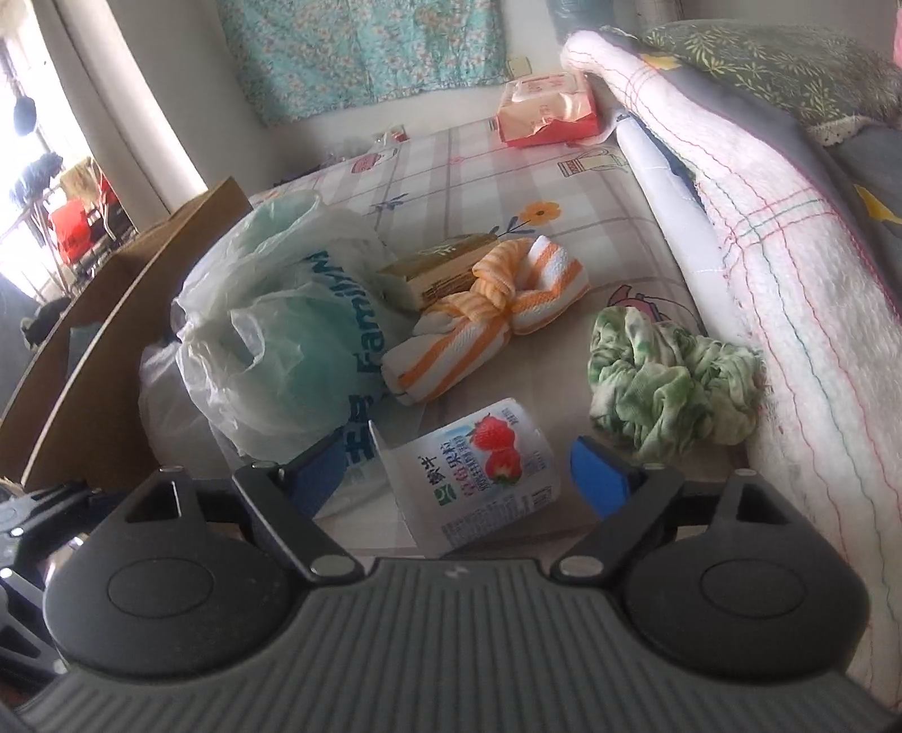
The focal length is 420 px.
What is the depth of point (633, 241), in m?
0.280
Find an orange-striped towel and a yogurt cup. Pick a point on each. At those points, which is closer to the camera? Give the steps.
Orange-striped towel: pixel (491, 316), depth ≈ 23.3 cm
Yogurt cup: pixel (478, 468), depth ≈ 15.3 cm
Compare the depths: 15.3 < 23.3
Closer: yogurt cup
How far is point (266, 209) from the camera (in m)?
0.285
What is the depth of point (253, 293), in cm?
23.0
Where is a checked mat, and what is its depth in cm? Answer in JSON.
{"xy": [592, 226], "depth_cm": 30.6}
